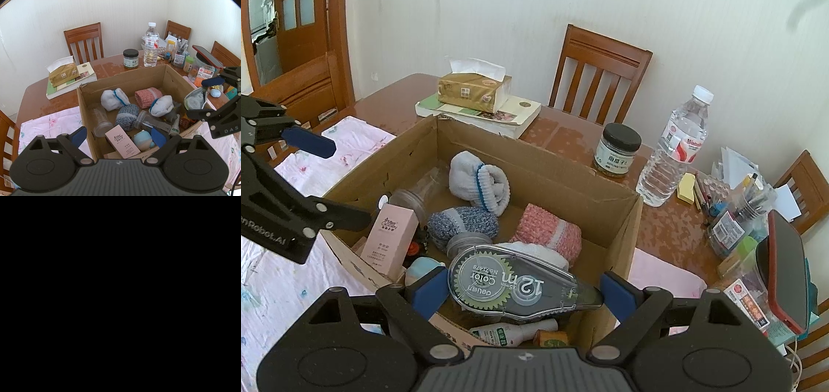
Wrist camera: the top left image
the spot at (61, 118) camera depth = 13 in
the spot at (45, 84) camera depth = 19 in
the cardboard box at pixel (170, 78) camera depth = 13 in
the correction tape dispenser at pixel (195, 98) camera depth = 7 in
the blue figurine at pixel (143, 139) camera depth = 10 in
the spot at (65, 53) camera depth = 42 in
